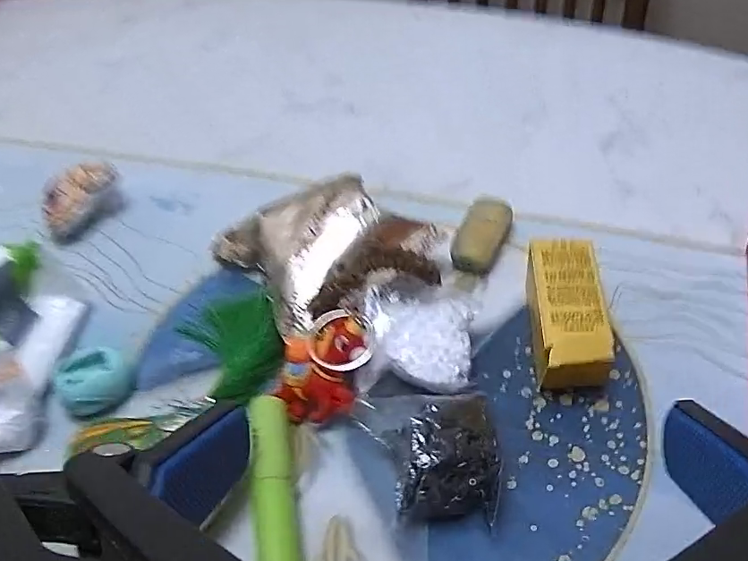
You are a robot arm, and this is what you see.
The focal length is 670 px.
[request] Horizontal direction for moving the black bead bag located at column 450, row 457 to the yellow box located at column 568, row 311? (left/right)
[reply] Right
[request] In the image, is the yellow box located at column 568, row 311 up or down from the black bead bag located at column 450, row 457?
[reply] Up
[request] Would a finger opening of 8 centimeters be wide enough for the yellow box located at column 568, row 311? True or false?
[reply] True
